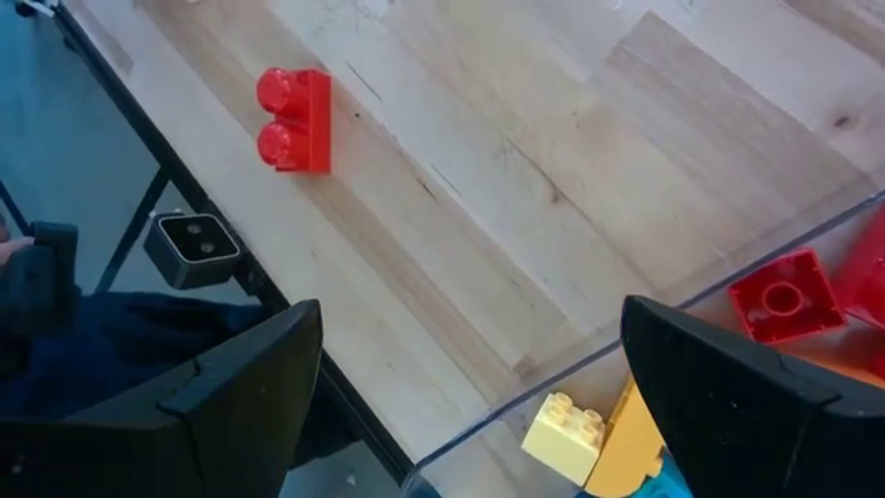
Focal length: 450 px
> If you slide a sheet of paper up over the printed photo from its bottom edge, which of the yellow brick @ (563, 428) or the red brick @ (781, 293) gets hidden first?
the yellow brick
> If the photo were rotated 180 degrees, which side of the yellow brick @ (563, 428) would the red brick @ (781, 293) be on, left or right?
left
